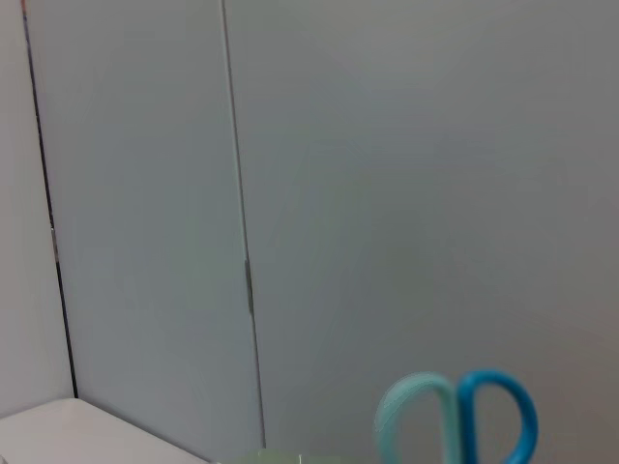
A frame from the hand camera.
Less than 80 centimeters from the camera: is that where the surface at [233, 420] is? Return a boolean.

true

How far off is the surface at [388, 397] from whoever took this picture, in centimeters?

40.9 centimeters

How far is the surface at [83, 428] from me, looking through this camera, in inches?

27.3 inches

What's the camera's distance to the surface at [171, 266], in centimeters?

58.5 centimeters

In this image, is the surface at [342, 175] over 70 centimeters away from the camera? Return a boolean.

false

